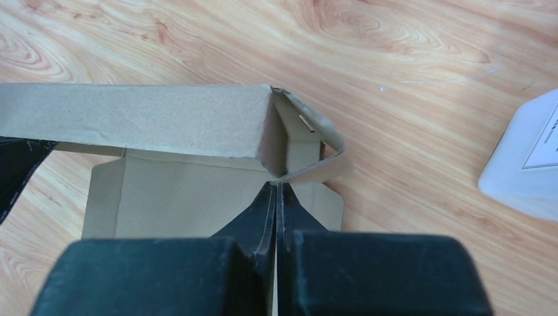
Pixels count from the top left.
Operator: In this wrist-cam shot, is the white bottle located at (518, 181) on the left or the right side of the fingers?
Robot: Right.
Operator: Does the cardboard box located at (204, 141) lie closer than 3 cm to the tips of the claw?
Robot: No.
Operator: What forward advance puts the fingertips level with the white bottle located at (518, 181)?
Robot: 1.1 cm.
